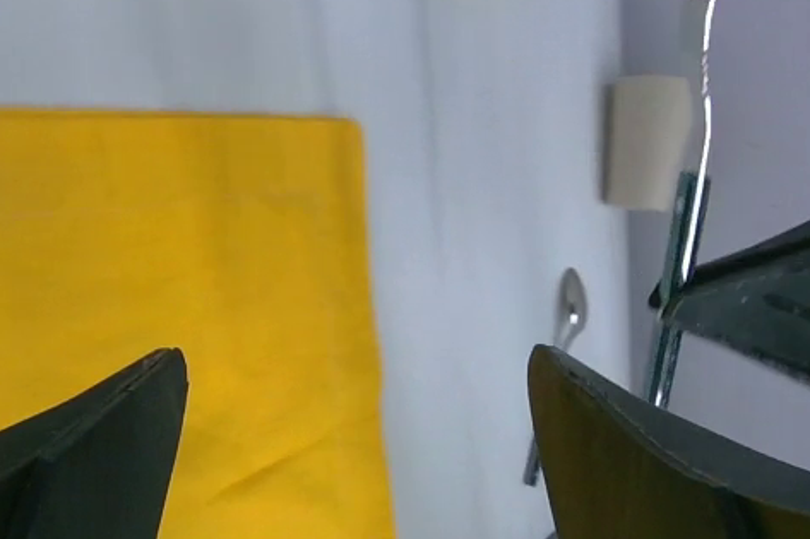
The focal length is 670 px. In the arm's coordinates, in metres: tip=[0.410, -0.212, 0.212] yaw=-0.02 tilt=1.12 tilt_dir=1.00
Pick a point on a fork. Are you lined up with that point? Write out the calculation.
Fork: pixel (692, 190)
Spot straight below the gripper: (24, 324)
Gap right in the picture ~ 0.157 m
Gap up in the picture ~ 0.051 m
Picture right, in the arm's axes = (cos(yaw), sin(yaw)) = (cos(-0.02), sin(-0.02)) = (1.000, -0.020)
Picture up, in the arm's axes = (-sin(yaw), cos(yaw)) = (0.020, 1.000)
Move = gap right * picture right + gap up * picture up = 0.157 * (1.000, -0.020) + 0.051 * (0.020, 1.000) = (0.158, 0.048) m
Goal = tip + move = (0.410, -0.212) + (0.158, 0.048) = (0.568, -0.164) m
Length of the move = sqrt(0.158**2 + 0.048**2) = 0.165 m
Lined up (within 0.02 m)? 0.165 >= 0.02, so no
